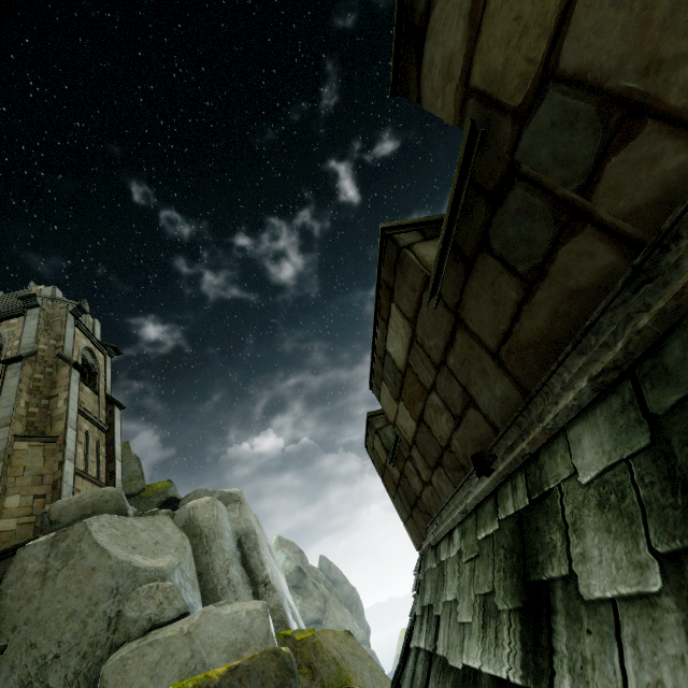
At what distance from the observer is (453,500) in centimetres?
339

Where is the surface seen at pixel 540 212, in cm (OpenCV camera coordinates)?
(86, -57, 150)

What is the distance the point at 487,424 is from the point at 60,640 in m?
13.5

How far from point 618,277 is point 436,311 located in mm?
1349

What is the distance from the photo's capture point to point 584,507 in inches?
48.9

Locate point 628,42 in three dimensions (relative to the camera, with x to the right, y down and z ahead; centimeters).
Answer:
(86, -91, 104)

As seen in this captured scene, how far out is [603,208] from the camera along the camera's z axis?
49.5 inches

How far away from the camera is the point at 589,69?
1.16 meters

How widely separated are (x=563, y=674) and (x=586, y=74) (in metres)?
2.07

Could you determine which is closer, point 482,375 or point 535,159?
point 535,159

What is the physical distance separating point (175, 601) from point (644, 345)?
13.2 metres

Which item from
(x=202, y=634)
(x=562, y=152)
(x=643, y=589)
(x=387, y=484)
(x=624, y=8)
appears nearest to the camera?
(x=643, y=589)

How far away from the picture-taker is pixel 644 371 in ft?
3.40

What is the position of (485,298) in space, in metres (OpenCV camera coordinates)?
(0.83, -0.27, 2.03)

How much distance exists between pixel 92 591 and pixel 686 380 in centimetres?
1424

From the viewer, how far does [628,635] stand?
948mm

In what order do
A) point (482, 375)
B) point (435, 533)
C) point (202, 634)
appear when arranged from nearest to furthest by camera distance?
point (482, 375) → point (435, 533) → point (202, 634)

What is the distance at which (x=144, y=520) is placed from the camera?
1344 cm

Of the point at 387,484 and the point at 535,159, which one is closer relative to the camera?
the point at 535,159

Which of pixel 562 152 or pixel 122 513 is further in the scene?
pixel 122 513

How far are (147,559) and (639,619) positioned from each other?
1438 cm

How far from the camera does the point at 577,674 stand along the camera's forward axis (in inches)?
44.0

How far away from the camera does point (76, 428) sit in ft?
53.9
